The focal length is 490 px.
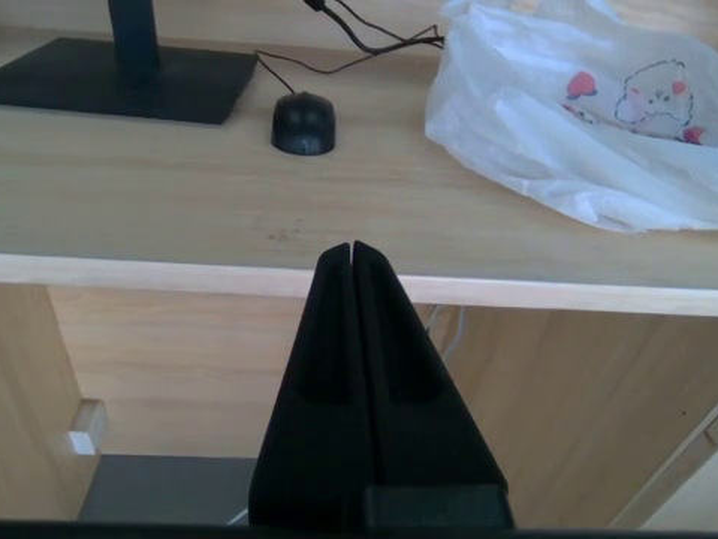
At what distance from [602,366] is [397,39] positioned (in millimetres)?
430

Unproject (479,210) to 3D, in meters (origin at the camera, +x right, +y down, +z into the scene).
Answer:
(0.078, -0.039, 0.333)

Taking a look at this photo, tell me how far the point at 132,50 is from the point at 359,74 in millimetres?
236

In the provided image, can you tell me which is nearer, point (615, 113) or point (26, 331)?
point (615, 113)

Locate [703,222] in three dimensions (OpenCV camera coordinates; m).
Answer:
(0.206, -0.028, 0.312)

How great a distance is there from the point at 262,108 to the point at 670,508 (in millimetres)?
489

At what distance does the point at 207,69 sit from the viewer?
0.473 metres

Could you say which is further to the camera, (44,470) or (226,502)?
(226,502)

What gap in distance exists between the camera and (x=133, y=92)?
0.409 m

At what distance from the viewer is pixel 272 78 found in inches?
19.68

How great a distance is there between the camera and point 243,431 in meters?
1.068

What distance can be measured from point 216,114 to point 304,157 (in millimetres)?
94

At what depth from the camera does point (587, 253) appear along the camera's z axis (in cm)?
30.4

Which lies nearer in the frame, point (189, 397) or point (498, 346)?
point (498, 346)

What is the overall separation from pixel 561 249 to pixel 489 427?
1.638ft

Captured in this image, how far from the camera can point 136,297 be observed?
819 mm

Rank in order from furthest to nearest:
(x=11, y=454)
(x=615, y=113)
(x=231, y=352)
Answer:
(x=231, y=352) → (x=11, y=454) → (x=615, y=113)

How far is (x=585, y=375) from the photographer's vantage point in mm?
527

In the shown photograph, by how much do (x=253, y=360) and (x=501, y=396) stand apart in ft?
1.544

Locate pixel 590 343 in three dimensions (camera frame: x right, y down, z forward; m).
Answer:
(0.236, 0.077, 0.522)

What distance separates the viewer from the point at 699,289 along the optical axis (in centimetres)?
28.5

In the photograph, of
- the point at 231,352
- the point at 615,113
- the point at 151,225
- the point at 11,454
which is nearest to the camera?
the point at 151,225

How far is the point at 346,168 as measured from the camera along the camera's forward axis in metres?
0.361
